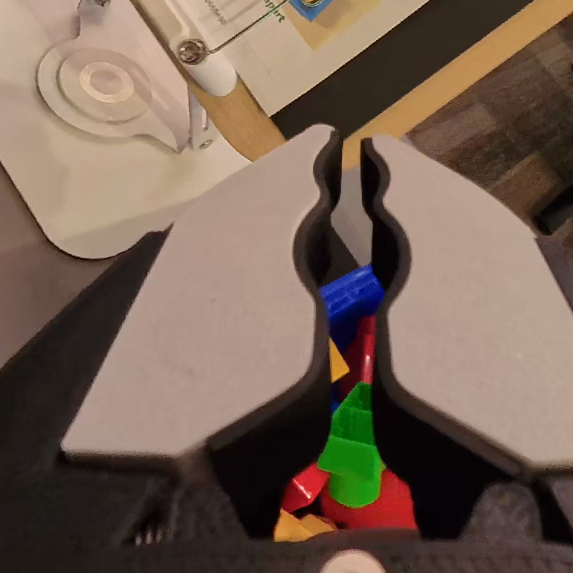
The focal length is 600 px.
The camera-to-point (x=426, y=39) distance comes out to 9.4 inches.
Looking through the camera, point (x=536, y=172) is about 75.4 inches away.
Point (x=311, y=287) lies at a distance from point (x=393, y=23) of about 7.8 inches.
